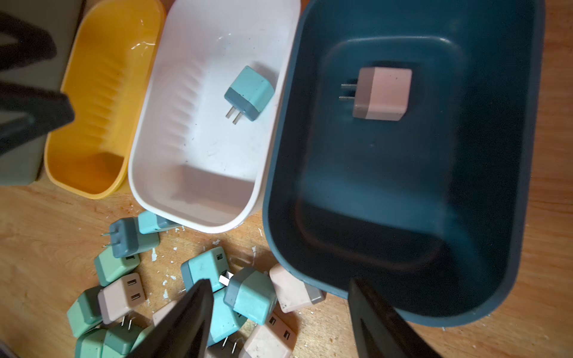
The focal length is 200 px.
The surface at [370, 91] sits 189 mm from the camera.
As far as I can tell, the surface at [303, 185] is 223 mm from the camera.
In this image, the depth of the surface at [184, 49] is roughly 257 mm.
Looking through the camera, the surface at [459, 18] is about 180 mm away.
In camera coordinates, the surface at [352, 156] has a depth of 214 mm.
The estimated depth of the surface at [394, 197] from the camera is 196 mm.
The surface at [344, 307] lies at roughly 201 mm from the camera.
